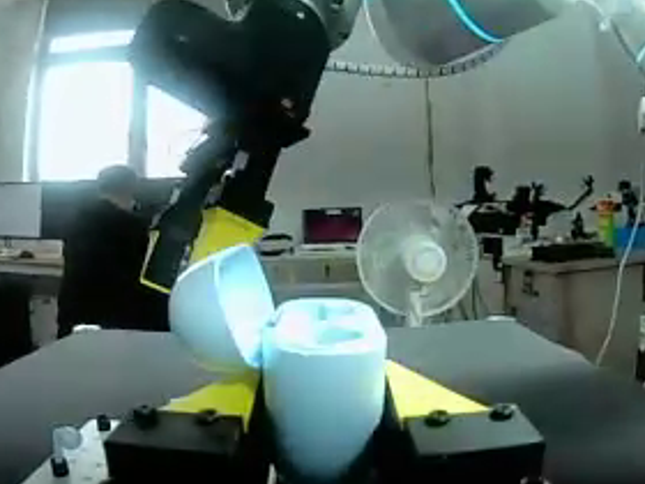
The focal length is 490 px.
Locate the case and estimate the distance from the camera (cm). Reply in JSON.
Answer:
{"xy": [323, 392], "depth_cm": 10.3}

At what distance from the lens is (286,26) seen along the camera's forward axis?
0.909 ft

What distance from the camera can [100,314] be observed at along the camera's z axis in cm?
177.2

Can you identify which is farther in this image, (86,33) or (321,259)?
(86,33)

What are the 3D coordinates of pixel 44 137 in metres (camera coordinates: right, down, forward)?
(-1.891, -0.664, 2.854)

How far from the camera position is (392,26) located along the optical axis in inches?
13.93

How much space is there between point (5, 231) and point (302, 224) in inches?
69.69

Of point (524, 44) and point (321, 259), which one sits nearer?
point (321, 259)

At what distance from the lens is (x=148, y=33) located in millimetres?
244

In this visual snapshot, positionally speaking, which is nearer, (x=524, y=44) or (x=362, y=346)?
(x=362, y=346)

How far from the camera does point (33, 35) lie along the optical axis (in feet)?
8.880

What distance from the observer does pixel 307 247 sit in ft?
7.970

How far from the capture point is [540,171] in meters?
2.783

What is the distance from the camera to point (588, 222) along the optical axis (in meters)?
2.651

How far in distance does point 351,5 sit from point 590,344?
1.509 meters

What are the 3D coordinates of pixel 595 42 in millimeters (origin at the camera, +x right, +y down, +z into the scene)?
(1875, -1302, 2720)

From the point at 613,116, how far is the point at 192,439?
340.7cm

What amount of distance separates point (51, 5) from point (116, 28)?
2.014 ft
